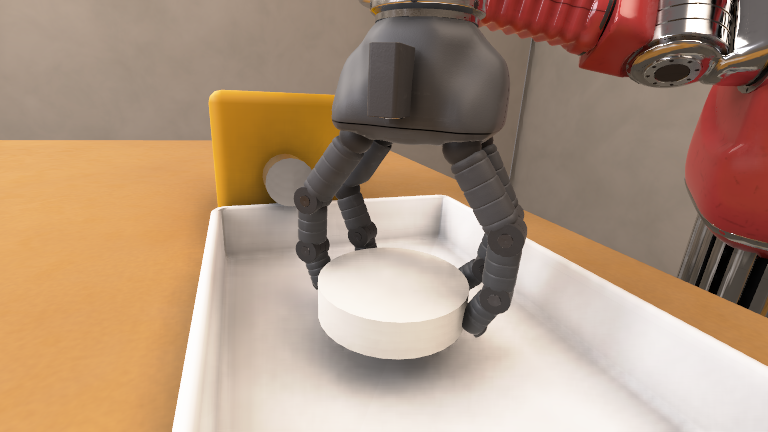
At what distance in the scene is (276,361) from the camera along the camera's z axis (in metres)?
0.223

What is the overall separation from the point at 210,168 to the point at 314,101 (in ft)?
1.483

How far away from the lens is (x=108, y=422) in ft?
0.608

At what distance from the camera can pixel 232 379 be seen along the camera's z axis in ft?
0.683

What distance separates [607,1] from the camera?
439mm

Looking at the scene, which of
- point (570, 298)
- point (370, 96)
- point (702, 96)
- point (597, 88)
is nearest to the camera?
point (370, 96)

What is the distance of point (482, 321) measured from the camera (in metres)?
0.203

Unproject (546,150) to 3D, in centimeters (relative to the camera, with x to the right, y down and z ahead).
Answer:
(113.5, -45.8, 263.1)

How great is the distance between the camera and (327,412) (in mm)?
190

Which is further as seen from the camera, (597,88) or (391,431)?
(597,88)

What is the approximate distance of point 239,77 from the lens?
2.074 meters

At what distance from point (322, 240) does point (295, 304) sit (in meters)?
0.071

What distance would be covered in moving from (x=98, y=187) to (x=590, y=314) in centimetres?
66.3

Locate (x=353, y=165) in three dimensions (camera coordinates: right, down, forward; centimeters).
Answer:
(-1.7, -2.9, 21.5)

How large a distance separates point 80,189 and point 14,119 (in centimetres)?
185.8

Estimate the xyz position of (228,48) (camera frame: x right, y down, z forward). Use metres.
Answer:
(-0.831, -0.895, 2.013)

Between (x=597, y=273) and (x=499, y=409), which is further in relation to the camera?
(x=597, y=273)

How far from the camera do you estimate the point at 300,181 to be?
343 millimetres

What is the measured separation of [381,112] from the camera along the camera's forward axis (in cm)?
16.5

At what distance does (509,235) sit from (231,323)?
19.1 cm

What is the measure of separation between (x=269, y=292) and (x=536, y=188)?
274.0 centimetres

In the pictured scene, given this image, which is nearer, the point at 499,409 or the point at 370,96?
the point at 370,96

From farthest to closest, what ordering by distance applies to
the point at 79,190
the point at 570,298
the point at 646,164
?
the point at 646,164
the point at 79,190
the point at 570,298
